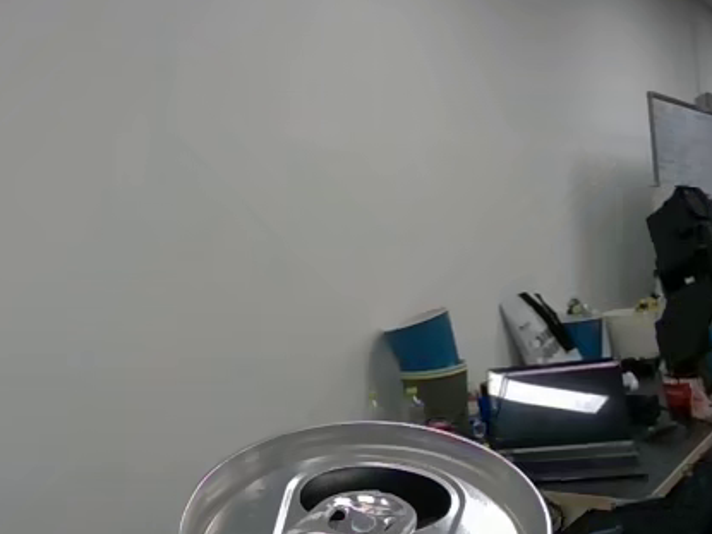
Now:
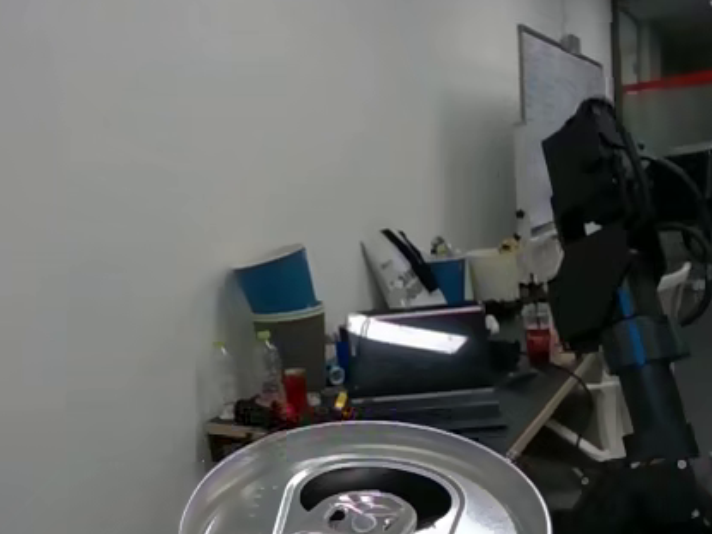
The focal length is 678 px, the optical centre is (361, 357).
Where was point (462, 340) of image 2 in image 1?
[598, 395]
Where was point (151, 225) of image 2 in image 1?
[314, 295]
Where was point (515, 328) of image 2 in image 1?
[654, 384]
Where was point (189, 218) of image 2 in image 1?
[346, 289]
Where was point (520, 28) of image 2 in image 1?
[650, 95]
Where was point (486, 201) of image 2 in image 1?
[622, 262]
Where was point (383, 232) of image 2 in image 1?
[520, 296]
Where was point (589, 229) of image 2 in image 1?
[688, 281]
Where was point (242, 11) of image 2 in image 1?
[389, 108]
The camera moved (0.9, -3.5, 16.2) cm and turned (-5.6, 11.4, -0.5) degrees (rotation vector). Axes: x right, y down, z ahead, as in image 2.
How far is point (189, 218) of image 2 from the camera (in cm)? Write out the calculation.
In image 1: (346, 289)
Lens distortion: small
With the camera's turn undone = (346, 289) rotated by (5.6, -11.4, 0.5) degrees = (208, 218)
Disparity in x = 208 - 189 = 19 px
Pixels from centre = 208 - 361 = -153 px
Depth = (focal length * move right - pixels from centre * move ahead) / disparity = (678 * 0.9 - (-153) * 16.2) / 19 = (610.2 - (-2478.6)) / 19 = 3088.8 / 19 = 162.6 cm
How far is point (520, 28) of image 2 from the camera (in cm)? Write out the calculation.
In image 1: (650, 95)
Lens distortion: small
With the camera's turn undone = (650, 95) rotated by (5.6, -11.4, 0.5) degrees = (512, 37)
Disparity in y = 37 - 28 = 9 px, too small to triangulate
Depth by eye ≈ 289.9 cm
